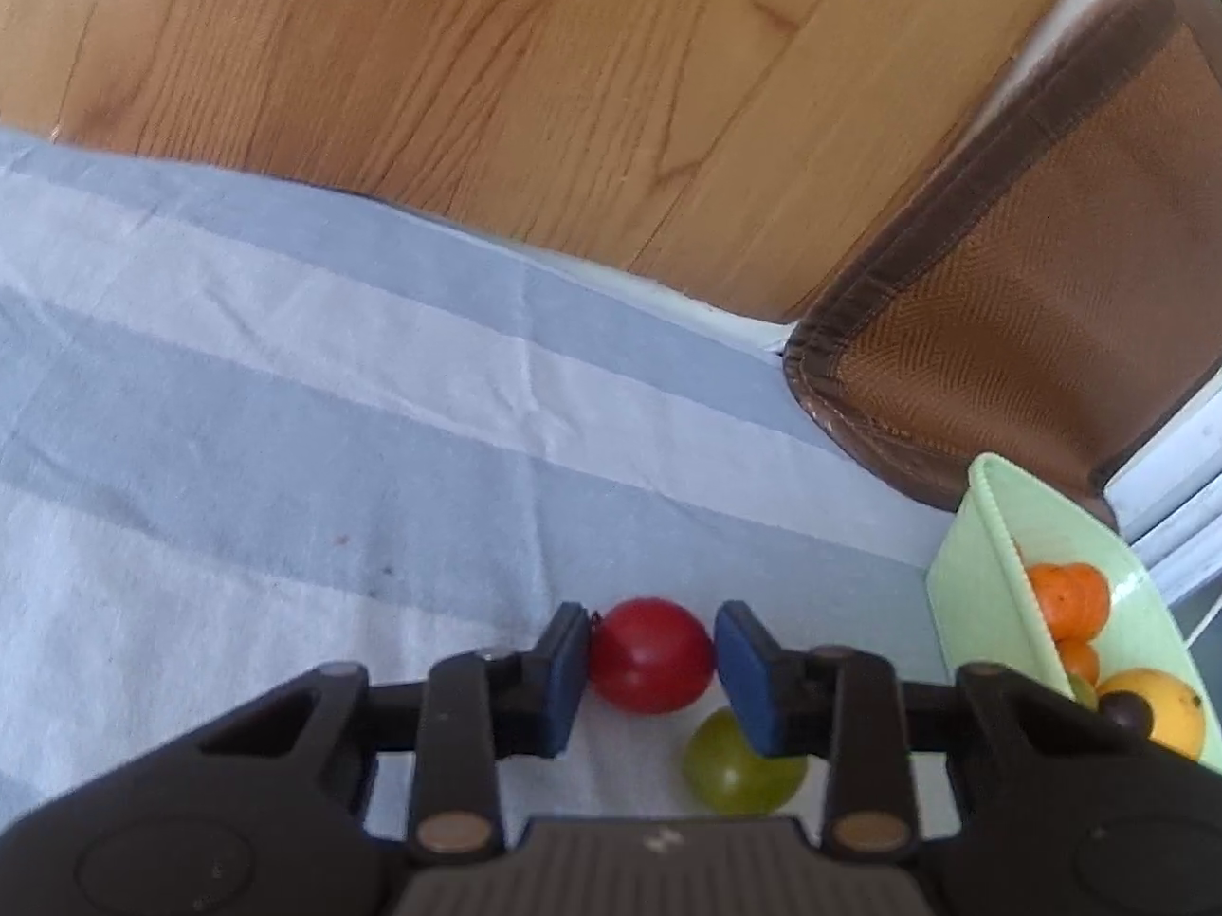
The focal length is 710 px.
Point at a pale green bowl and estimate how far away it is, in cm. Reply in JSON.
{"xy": [984, 607], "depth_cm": 23.5}
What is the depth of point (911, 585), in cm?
27.7
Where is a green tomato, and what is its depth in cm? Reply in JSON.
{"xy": [726, 774], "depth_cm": 14.6}
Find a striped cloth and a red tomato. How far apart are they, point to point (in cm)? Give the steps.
Striped cloth: pixel (209, 435), depth: about 14.9 cm
Red tomato: pixel (652, 654), depth: about 14.7 cm
Gap across the image: about 11.9 cm
Depth gap = 14.9 - 14.7 = 0.2 cm
Total distance = sqrt(gap across the image^2 + depth gap^2) = sqrt(11.9^2 + 0.2^2) = 11.9 cm
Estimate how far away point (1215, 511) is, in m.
0.493
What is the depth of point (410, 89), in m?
0.231
